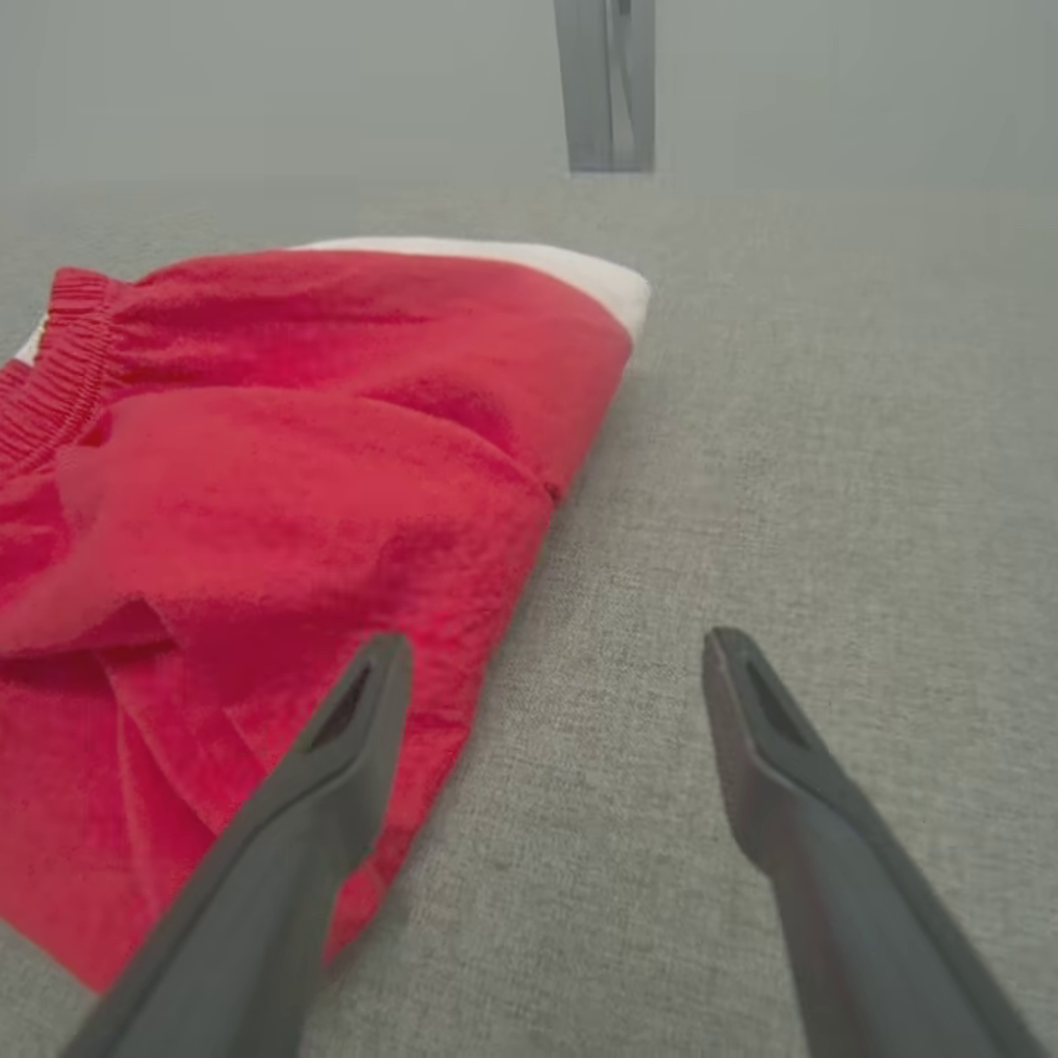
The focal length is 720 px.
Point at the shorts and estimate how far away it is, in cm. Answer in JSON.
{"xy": [222, 498], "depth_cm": 12.9}
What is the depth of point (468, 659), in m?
0.14
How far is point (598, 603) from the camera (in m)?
0.17
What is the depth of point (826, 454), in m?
0.19
